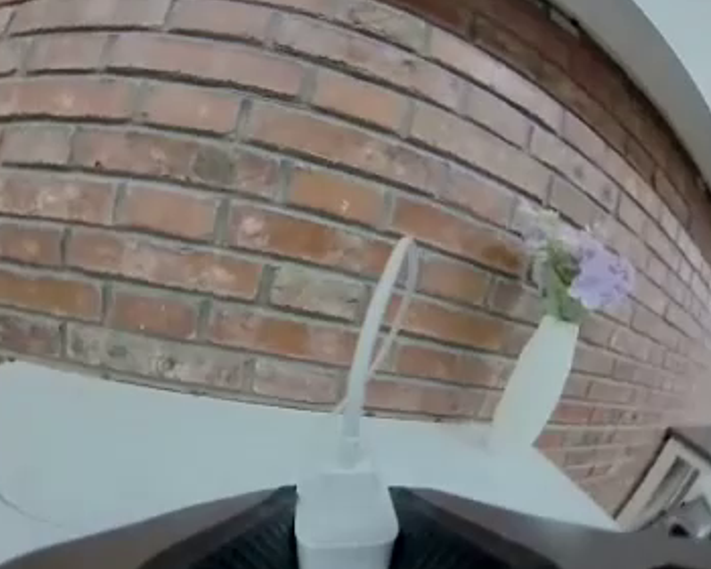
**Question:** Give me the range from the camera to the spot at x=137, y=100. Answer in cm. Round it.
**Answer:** Approximately 28 cm.

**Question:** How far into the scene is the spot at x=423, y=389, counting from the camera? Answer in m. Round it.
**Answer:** Approximately 0.43 m.

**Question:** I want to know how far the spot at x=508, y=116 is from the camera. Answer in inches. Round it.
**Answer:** Approximately 16 in.

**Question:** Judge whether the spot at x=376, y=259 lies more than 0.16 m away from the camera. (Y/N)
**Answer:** Y.

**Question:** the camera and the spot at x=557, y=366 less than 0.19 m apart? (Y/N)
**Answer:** N.

